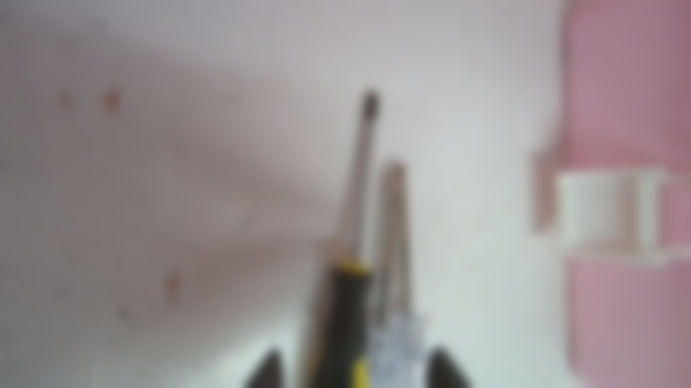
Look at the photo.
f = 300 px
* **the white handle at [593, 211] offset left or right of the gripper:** Right by 14.2 cm
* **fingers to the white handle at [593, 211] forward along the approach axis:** 9.1 cm
